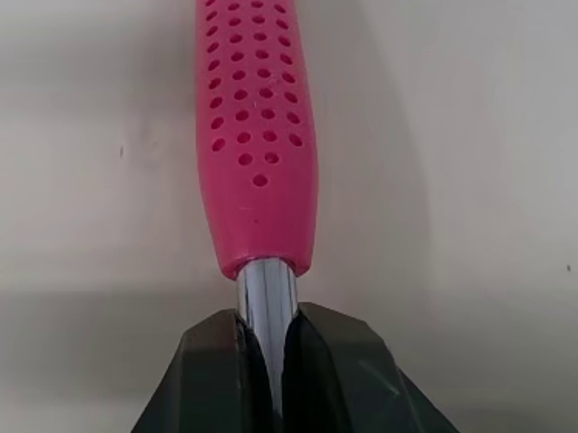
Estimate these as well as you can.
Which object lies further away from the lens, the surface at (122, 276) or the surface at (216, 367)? surface at (122, 276)
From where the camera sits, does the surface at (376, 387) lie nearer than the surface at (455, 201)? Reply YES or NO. YES
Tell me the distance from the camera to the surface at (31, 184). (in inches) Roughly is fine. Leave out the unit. 4
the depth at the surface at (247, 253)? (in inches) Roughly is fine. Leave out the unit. 4
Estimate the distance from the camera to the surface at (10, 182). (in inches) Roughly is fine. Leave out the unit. 4
